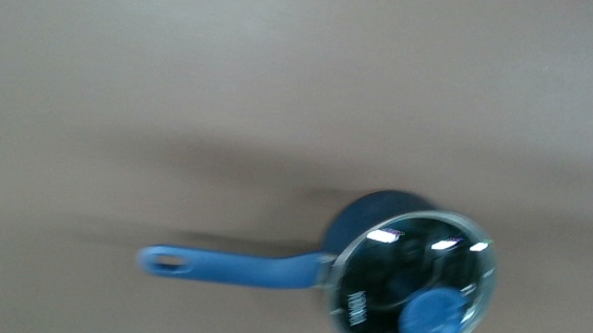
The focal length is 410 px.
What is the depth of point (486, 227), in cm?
48.2
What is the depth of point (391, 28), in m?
0.396
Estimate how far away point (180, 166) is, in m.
0.422
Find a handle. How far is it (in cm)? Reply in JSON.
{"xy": [174, 262], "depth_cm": 37.1}
